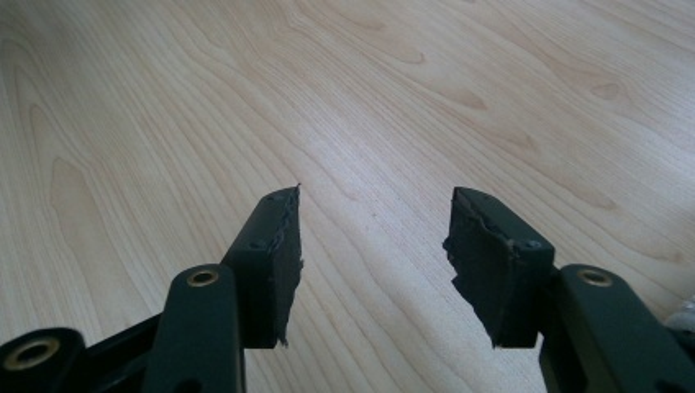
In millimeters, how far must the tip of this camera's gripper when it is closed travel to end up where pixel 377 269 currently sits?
68

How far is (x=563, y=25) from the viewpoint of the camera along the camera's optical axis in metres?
0.227

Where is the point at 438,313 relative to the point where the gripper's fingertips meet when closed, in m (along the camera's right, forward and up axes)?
(0.033, 0.049, -0.047)

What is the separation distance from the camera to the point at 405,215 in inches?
7.22

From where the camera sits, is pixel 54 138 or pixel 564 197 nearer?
pixel 564 197

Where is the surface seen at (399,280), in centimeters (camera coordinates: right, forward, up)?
(2.5, 17.0, -4.0)

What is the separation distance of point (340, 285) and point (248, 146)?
101mm

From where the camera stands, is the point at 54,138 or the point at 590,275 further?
the point at 54,138

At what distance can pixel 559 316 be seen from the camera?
6.5cm

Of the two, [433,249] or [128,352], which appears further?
[433,249]

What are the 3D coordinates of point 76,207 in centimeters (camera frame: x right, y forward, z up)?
(-16.0, 20.9, -0.6)

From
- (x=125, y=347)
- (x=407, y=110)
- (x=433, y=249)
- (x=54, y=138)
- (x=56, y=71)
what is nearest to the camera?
(x=125, y=347)

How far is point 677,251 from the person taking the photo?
16.1 centimetres

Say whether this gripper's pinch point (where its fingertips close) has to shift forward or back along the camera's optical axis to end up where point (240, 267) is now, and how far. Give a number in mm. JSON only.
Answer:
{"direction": "back", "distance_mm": 41}

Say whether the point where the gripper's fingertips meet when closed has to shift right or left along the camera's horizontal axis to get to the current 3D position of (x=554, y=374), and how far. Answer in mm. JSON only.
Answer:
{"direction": "right", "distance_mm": 30}

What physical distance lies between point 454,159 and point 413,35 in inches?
3.90

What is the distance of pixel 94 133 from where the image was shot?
233mm

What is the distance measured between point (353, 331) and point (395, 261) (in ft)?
0.126

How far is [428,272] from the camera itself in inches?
6.67

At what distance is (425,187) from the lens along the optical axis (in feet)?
0.620

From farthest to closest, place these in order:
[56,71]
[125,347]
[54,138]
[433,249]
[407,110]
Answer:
1. [56,71]
2. [54,138]
3. [407,110]
4. [433,249]
5. [125,347]

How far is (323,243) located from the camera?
0.597 ft

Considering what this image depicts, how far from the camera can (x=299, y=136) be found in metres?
0.212

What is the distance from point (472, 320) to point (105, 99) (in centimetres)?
26.9

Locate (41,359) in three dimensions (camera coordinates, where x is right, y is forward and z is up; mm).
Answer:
(-45, 53, -24)

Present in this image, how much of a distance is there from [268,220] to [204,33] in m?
0.237

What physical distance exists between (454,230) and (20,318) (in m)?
0.222
